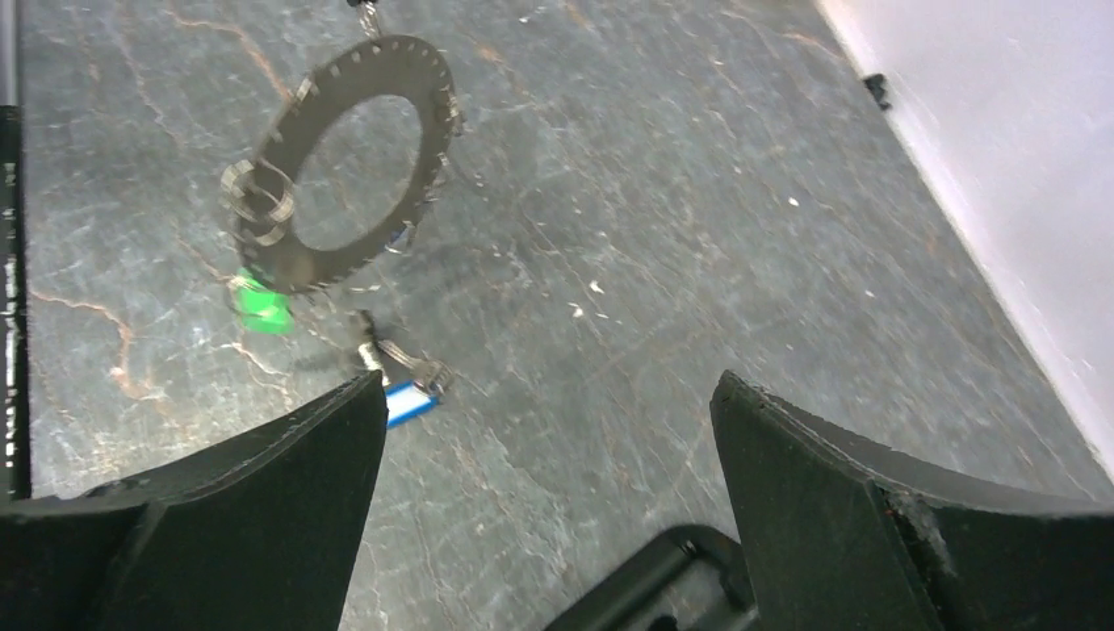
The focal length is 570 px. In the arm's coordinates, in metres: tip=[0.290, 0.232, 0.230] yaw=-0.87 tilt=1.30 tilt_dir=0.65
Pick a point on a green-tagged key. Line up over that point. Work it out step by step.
Green-tagged key: at (263, 309)
Where the gripper would land: (476, 486)
Offset right in the picture ≈ -0.142 m
Offset up in the picture ≈ 0.105 m
Picture right, in the arm's axes = (cos(yaw), sin(yaw)) = (cos(-0.87), sin(-0.87)) = (0.645, -0.764)
Picture up, in the arm's axes = (-sin(yaw), cos(yaw)) = (0.764, 0.645)
Move = offset right * picture right + offset up * picture up = -0.142 * (0.645, -0.764) + 0.105 * (0.764, 0.645) = (-0.011, 0.176) m
Target = tip + move = (0.290, 0.232) + (-0.011, 0.176) = (0.279, 0.408) m
Distance to move = sqrt((-0.011)^2 + 0.176^2) = 0.176 m
Lined up already (within 0.02 m)? 0.176 >= 0.02, so no
